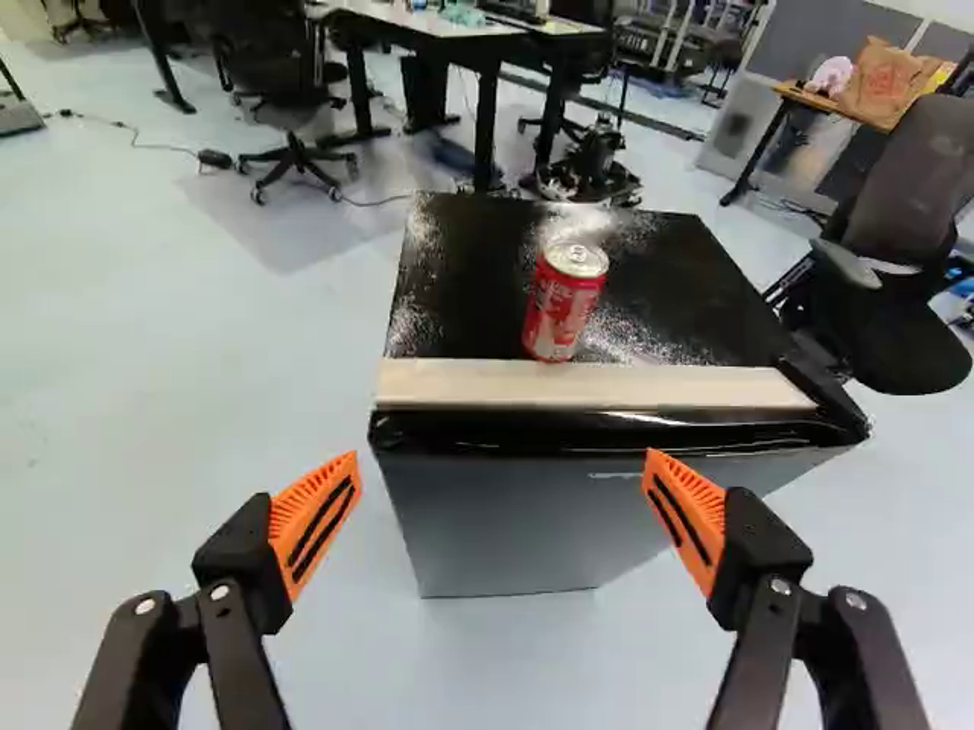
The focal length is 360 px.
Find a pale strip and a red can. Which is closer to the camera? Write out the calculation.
Pale strip: at (594, 388), depth ~ 33.7 cm
Red can: at (563, 301), depth ~ 29.4 cm
Depths: 29.4 < 33.7
Closer: red can
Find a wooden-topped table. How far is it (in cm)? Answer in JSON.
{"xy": [830, 102], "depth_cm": 203.4}
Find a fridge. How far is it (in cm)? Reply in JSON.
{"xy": [533, 493], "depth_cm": 37.7}
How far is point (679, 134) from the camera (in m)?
3.590
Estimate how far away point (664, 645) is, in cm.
89.4
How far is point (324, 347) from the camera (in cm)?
134.1
